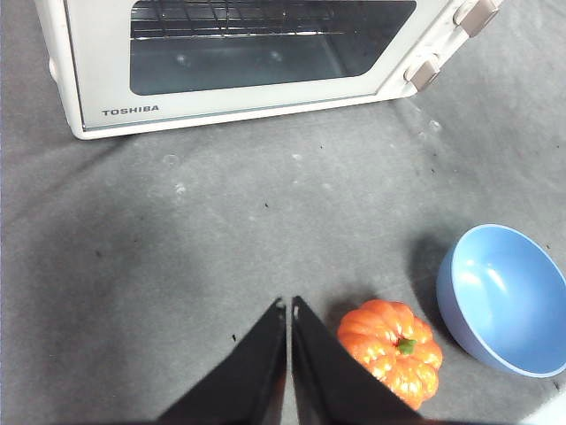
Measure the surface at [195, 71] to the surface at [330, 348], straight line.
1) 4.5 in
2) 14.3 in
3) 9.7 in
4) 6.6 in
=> 2
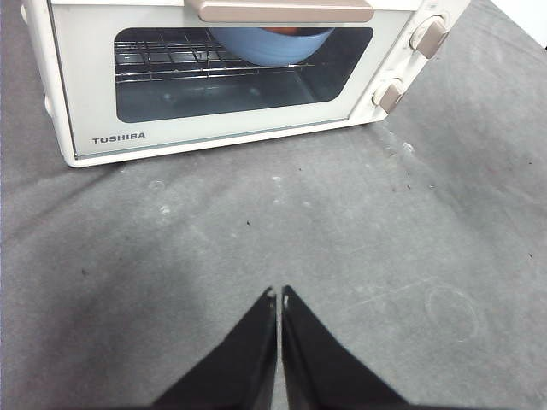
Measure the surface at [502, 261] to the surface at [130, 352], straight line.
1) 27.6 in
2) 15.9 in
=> 2
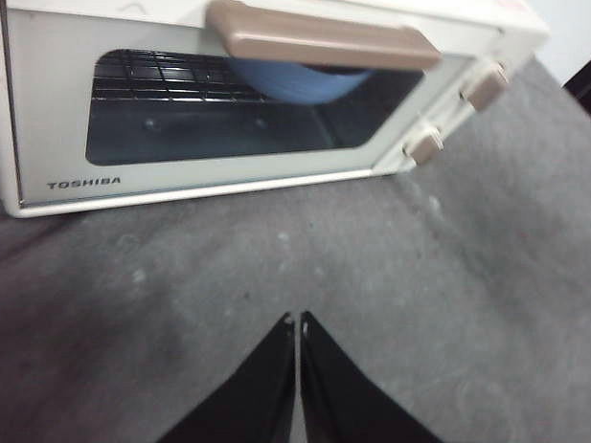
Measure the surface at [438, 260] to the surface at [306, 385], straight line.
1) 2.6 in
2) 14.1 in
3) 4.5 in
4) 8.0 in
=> 2
